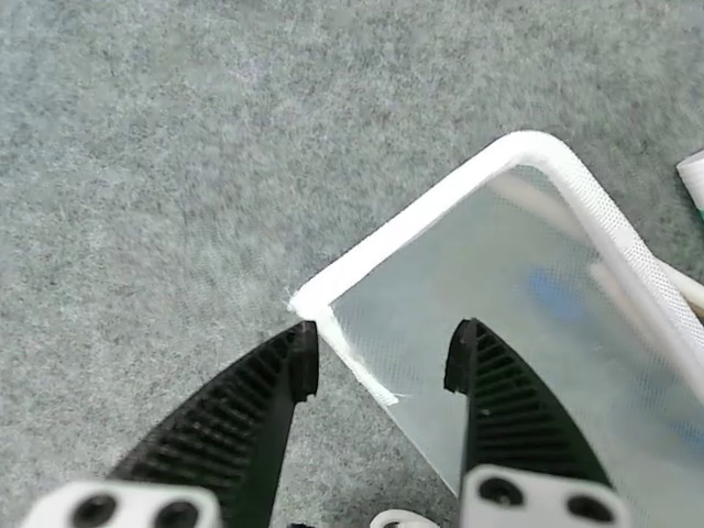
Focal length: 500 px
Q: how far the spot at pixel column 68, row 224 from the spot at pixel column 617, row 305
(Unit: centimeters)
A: About 24.5 cm apart.
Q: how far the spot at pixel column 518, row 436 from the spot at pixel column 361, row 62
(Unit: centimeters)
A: About 17.3 cm apart.
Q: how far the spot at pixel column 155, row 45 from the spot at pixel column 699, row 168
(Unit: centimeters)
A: About 23.4 cm apart.
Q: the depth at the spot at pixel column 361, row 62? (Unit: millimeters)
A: Around 215 mm.
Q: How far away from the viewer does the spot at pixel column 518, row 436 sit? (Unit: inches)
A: I'd estimate 3.5 in.
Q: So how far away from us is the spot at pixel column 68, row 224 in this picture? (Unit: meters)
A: It's about 0.221 m away.
